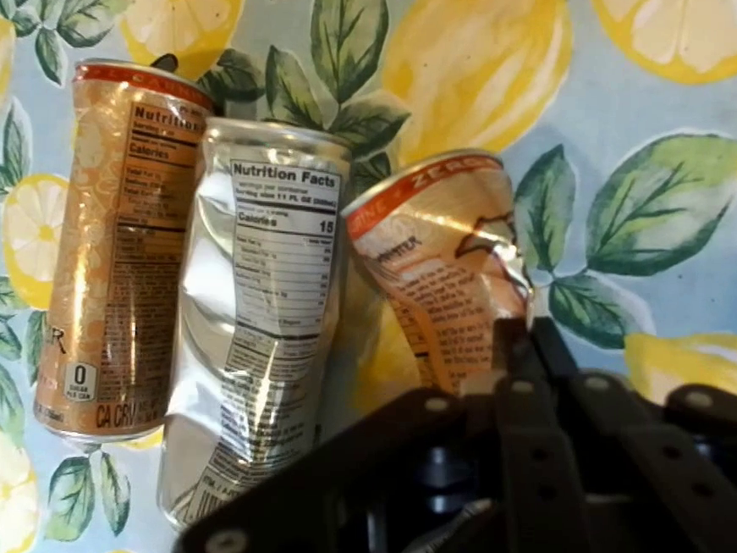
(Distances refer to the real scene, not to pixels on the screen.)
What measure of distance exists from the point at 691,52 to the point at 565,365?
12.1 cm

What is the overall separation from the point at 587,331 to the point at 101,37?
28.2 centimetres

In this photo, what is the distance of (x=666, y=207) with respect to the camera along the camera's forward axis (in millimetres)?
196

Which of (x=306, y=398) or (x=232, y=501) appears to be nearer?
(x=232, y=501)

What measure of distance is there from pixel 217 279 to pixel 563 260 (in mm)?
123

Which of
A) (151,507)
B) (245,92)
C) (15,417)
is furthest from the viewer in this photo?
(15,417)

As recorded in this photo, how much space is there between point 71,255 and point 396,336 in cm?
13.3

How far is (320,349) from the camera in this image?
0.739ft

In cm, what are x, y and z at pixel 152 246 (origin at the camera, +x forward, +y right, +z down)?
(26.5, -8.9, -1.2)

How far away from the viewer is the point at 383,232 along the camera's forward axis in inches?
6.95

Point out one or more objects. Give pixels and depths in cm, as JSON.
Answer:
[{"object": "dented orange can", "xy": [440, 272], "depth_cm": 17.3}]

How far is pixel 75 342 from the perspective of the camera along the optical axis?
0.26 meters

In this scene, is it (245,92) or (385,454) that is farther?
(245,92)

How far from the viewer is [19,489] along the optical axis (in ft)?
1.26

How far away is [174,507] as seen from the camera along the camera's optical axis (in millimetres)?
242

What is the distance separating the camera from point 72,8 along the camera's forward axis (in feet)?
1.12

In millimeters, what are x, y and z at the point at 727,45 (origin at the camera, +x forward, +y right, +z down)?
(185, 111, -72)

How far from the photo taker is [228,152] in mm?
216
